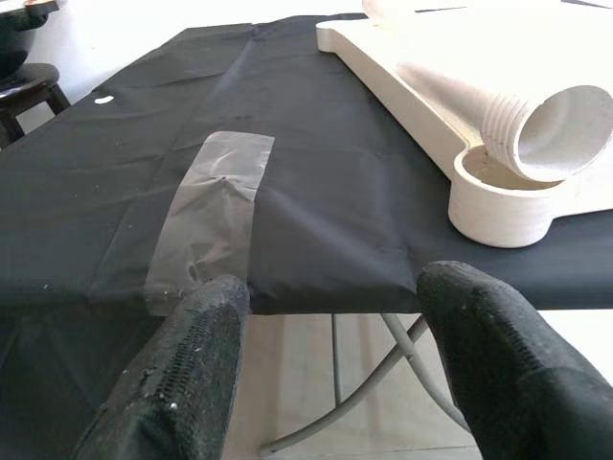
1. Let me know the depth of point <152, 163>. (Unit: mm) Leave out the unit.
375
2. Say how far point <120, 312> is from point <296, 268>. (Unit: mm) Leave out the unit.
116
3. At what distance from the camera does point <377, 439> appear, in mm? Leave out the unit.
798
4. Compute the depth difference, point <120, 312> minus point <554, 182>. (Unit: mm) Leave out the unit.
34
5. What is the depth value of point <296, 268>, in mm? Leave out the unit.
249
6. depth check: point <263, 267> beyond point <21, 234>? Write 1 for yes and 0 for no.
0
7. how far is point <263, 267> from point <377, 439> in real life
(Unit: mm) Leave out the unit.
702
